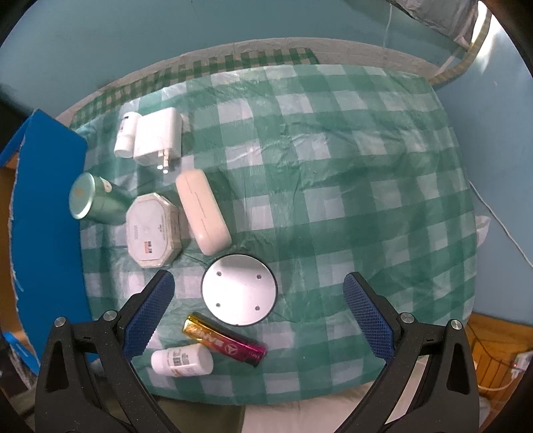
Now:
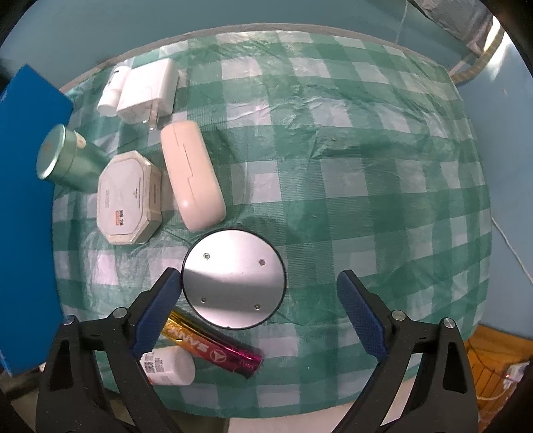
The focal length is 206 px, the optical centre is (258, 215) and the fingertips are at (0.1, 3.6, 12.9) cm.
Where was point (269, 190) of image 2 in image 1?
[264, 219]
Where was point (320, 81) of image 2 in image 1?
[303, 117]
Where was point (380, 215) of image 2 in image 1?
[357, 232]
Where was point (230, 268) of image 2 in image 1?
[236, 281]
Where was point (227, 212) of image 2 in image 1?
[232, 240]
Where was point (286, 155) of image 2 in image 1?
[276, 189]
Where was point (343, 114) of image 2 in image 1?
[324, 146]
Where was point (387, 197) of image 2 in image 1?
[363, 216]
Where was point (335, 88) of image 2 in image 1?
[316, 123]
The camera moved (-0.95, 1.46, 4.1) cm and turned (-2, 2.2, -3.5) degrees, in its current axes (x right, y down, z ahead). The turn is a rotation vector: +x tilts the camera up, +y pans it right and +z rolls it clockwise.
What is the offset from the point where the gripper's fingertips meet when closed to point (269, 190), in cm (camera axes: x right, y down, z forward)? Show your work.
Same point in image 1: (264, 219)
Lens distortion: small
Corrected for the turn = (264, 219) rotated by (2, -2.2, 3.5) degrees = (256, 212)
Parallax in y = 212 - 190 = 22 px
Pixels from centre = 212 - 215 = -3 px
Depth = (focal length * move down - pixels from centre * move ahead) / parallax = (206 * 1.46 - (-3) * 4.1) / 22 = (300.76 - (-12.3)) / 22 = 313.06 / 22 = 14.2 cm
Right of the camera = (x - centre x) * depth / focal length = (269 - 258) * 14.2 / 206 = 0.8 cm
Down from the camera = (y - centre y) * depth / focal length = (190 - 215) * 14.2 / 206 = -1.7 cm
From the fingertips = (right, down, depth) - fingertips = (0.8, -1.7, 14.2) - (0.1, 3.6, 12.9) = (0.7, -5.3, 1.3) cm
Between the fingers? no
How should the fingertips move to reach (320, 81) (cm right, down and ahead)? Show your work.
Same point in image 1: (303, 117)
Lens distortion: too large to triangulate
Depth ~ 14.9 cm
Right of the camera ~ 5.5 cm
Down from the camera ~ -11.9 cm
From the fingertips = (right, down, depth) - fingertips = (5.5, -11.9, 14.9) - (0.1, 3.6, 12.9) = (5.4, -15.5, 2.0) cm
Between the fingers? no
